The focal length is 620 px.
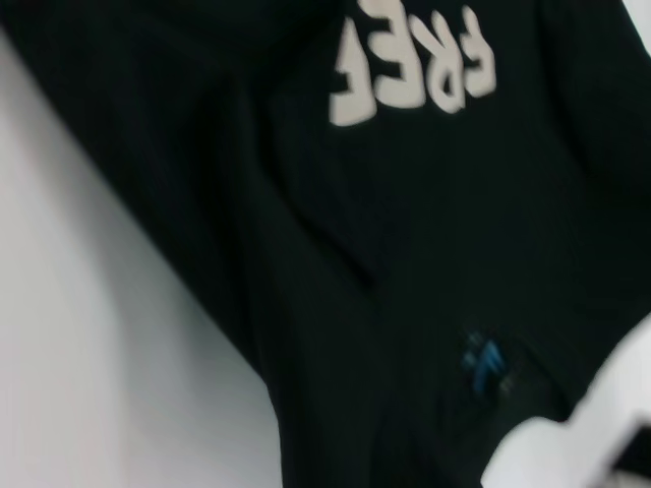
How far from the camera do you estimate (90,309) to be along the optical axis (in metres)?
0.18

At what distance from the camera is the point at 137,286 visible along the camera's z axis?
0.637ft

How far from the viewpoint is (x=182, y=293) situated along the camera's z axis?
0.21m

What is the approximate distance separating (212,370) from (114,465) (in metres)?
0.04

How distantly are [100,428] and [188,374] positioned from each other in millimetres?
33

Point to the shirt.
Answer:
[306, 255]

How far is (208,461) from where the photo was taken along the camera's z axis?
207 millimetres

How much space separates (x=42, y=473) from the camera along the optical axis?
16.9 cm

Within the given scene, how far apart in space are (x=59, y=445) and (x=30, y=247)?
0.182 ft

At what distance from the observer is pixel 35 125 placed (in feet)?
0.57

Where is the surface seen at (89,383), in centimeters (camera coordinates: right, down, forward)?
(-6.6, 4.0, 18.0)

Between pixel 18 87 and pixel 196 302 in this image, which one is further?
pixel 196 302

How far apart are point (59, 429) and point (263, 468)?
0.258 ft

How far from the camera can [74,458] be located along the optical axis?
0.18 m

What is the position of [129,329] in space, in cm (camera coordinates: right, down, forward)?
(-5.8, 2.5, 19.1)

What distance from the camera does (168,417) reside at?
0.20m

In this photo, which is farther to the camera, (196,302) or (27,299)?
(196,302)
